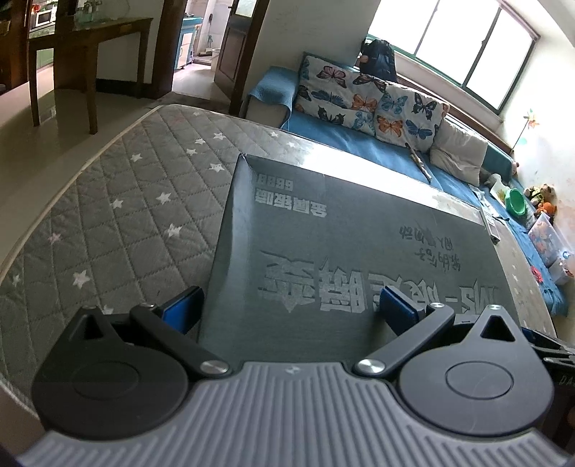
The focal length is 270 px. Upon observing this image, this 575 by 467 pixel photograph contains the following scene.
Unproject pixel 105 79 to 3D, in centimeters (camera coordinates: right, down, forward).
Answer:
(-176.8, -136.5, 179.6)

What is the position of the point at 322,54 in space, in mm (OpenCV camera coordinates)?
(222, -1292, 1746)

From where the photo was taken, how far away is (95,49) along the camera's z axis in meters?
1.008

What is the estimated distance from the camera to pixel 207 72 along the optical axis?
288.5 centimetres

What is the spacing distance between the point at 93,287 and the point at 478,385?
344mm

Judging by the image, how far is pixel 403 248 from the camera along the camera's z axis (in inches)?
6.96

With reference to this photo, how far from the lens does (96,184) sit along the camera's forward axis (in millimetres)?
347

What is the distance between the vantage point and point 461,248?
0.648 feet

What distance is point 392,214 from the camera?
0.627ft

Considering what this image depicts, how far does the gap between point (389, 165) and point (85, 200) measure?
1509 millimetres

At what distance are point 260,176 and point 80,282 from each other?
0.260m

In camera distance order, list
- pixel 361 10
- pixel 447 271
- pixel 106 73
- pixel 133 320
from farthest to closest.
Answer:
pixel 106 73 > pixel 361 10 > pixel 447 271 > pixel 133 320

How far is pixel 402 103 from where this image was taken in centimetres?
173.4

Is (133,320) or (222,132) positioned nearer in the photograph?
(133,320)

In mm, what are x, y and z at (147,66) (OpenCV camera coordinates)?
(-1262, -1365, 1781)

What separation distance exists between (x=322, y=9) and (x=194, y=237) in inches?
79.80

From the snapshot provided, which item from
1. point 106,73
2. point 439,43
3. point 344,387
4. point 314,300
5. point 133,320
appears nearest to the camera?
point 344,387

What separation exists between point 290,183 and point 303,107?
65.58 inches

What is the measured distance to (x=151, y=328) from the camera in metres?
0.074

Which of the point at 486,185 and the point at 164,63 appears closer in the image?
the point at 164,63

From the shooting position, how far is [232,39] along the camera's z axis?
2.161 meters

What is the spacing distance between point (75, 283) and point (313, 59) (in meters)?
1.925

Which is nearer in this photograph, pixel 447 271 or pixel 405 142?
pixel 447 271
